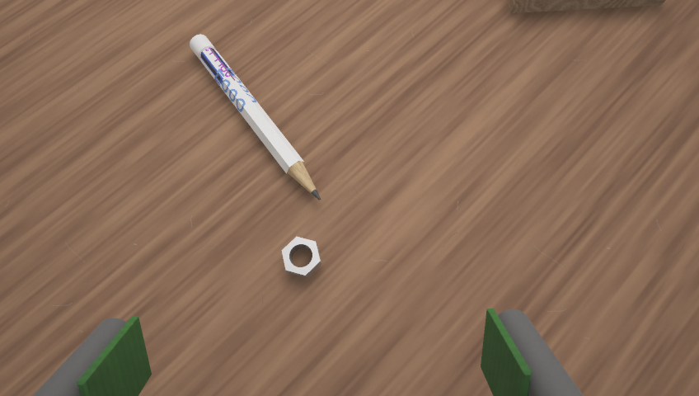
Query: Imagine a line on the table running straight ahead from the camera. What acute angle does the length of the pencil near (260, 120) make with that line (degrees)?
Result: 34
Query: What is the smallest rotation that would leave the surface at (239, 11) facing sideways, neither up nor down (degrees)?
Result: 90
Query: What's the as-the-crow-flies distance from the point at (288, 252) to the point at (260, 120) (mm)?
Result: 70
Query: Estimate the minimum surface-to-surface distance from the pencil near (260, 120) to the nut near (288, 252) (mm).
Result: 21
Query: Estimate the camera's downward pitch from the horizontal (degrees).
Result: 71
